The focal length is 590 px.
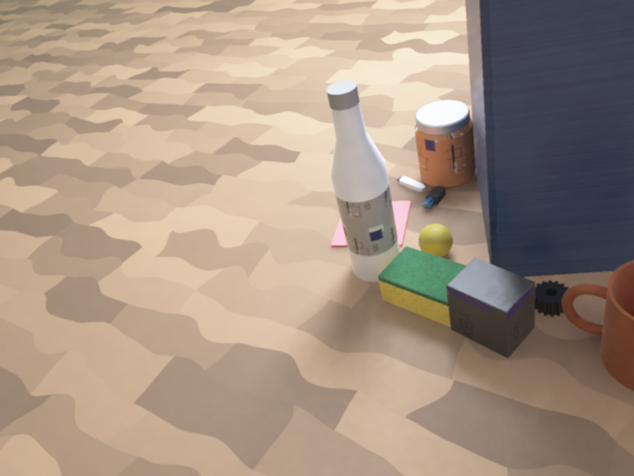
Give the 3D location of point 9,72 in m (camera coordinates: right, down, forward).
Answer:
(-0.903, -0.485, 1.723)

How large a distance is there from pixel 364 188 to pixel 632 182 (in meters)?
0.253

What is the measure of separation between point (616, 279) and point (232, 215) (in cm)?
52.6

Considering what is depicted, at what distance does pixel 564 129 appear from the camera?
52.8cm

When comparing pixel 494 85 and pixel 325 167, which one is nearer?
pixel 494 85

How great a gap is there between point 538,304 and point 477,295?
0.085 m

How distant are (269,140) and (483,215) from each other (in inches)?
17.10

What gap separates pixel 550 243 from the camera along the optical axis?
60.9 centimetres

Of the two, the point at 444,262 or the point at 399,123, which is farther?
the point at 399,123

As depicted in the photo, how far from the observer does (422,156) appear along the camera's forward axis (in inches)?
31.00

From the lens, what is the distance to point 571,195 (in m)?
0.570

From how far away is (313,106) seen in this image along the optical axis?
3.594ft

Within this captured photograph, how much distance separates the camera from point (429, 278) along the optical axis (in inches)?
24.30

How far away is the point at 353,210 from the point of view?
627mm

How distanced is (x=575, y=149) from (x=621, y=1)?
0.131 meters

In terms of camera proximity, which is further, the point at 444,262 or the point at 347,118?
the point at 444,262

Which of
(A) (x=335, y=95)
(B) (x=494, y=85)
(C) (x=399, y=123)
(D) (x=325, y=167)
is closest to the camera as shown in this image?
(B) (x=494, y=85)

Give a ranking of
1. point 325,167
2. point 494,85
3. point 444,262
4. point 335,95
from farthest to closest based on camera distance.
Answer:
point 325,167
point 444,262
point 335,95
point 494,85

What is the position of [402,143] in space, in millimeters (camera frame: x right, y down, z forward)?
(133, -147, 920)

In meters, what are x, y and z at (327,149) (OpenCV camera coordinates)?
(0.017, -0.144, 0.957)

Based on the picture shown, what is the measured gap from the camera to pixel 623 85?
49.6 cm

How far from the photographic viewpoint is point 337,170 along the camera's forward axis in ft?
2.001

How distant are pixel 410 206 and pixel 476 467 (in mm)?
378
